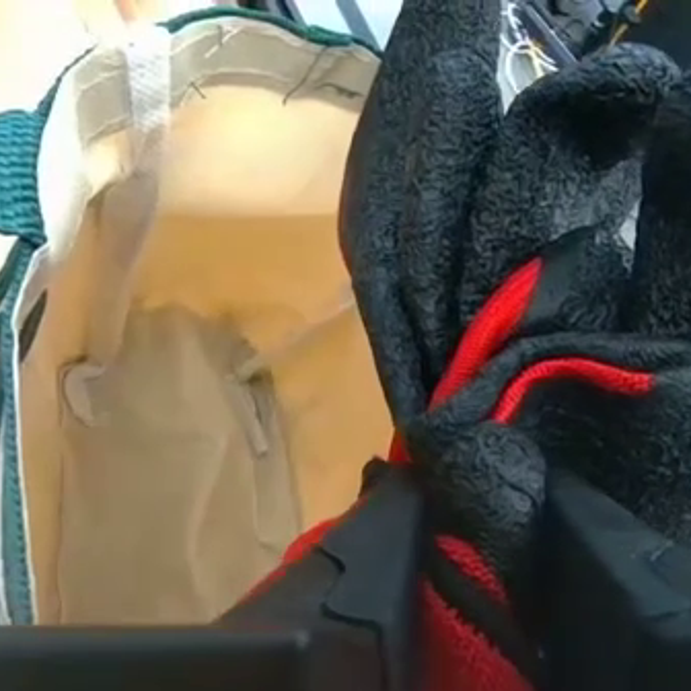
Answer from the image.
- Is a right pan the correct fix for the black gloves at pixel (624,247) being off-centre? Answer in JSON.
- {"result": "yes"}
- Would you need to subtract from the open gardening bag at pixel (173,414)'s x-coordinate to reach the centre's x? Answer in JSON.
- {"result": "no"}
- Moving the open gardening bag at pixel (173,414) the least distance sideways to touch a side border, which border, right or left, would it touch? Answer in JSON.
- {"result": "left"}
